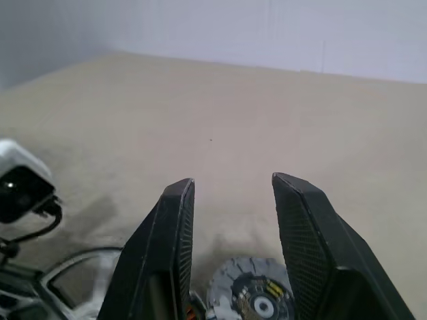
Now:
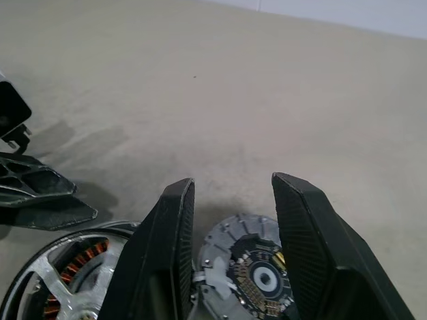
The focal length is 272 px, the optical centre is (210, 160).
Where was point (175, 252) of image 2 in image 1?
on the gripper
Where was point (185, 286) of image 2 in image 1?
on the gripper
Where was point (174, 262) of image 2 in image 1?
on the gripper
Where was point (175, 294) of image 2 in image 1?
on the gripper
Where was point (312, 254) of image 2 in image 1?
on the gripper
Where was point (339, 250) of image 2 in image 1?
on the gripper
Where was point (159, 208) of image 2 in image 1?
on the gripper
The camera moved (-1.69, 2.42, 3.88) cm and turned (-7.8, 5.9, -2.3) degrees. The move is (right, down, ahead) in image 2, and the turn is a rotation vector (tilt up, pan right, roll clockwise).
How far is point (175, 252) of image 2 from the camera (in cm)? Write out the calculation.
Same point in image 1: it moves with the camera, so can't triangulate
Depth by eye ≈ 6.2 cm
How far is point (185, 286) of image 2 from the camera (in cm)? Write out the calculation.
Same point in image 1: it moves with the camera, so can't triangulate
Depth by eye ≈ 6.9 cm
